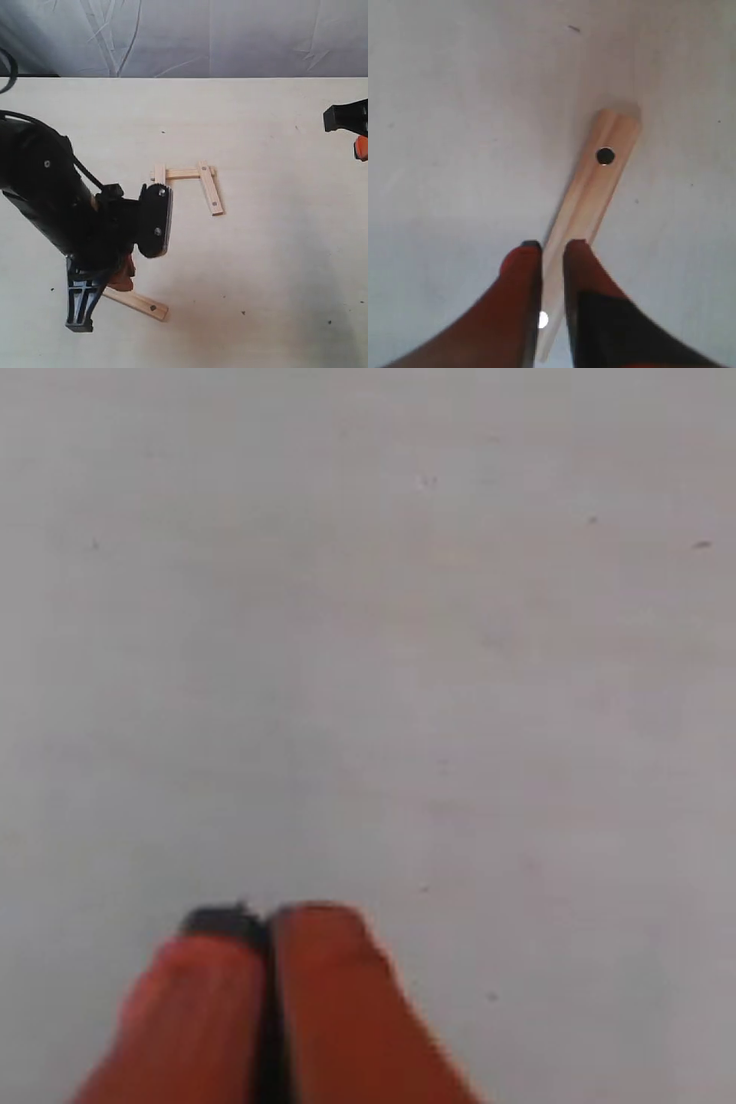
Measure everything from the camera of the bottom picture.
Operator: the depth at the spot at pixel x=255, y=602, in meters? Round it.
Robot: Its depth is about 0.30 m.
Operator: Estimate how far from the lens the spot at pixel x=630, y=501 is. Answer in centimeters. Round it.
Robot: I'd estimate 29 cm.
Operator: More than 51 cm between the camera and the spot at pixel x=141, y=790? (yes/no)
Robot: no
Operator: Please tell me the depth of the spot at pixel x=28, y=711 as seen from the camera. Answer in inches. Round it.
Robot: Maybe 12 in.
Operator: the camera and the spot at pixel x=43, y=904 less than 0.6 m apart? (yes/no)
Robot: yes
